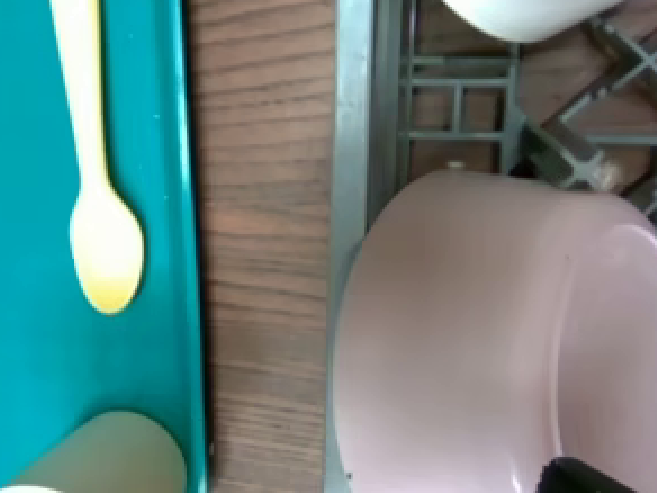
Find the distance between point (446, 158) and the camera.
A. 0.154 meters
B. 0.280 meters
B.
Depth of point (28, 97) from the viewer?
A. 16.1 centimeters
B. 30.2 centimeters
B.
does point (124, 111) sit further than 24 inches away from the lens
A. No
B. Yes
A.
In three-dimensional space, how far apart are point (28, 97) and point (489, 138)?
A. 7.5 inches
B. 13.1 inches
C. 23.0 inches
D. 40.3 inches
A.
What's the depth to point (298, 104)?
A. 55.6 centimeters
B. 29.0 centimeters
B.
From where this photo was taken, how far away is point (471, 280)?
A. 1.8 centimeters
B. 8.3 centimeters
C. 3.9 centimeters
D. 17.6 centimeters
D.
